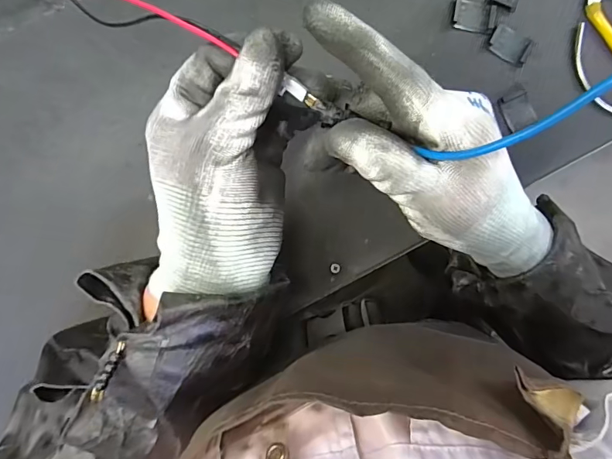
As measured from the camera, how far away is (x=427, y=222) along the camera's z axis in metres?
0.210

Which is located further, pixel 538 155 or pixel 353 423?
pixel 538 155

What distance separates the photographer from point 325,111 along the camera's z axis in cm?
21.0

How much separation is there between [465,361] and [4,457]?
0.270m

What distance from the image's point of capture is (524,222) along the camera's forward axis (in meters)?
0.223

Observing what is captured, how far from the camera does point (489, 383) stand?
21.9 cm

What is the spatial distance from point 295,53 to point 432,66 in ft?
0.574

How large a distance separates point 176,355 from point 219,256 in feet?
0.190

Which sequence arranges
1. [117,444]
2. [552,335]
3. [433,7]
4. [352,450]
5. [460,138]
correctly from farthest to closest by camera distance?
[433,7] > [552,335] > [117,444] > [352,450] > [460,138]

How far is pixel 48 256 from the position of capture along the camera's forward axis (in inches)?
15.20

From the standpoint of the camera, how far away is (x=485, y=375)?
22.9 cm

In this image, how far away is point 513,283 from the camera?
0.247 meters

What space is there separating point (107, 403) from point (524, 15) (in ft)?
1.305

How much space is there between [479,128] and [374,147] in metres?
0.049

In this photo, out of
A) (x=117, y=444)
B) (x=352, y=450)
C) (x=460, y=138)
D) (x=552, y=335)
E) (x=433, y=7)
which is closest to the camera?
(x=460, y=138)

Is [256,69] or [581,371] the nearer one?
[256,69]

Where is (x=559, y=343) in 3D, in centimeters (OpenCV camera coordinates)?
(17.8, 7.9, 29.5)

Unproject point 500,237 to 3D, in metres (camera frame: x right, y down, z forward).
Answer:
(0.103, 0.004, 0.220)

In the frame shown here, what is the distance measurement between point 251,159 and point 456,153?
9.9 cm

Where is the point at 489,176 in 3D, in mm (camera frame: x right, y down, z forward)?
(88, -25, 196)

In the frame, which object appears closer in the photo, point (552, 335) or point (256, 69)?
point (256, 69)

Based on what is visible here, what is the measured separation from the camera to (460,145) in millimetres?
189

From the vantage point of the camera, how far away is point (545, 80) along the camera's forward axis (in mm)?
332
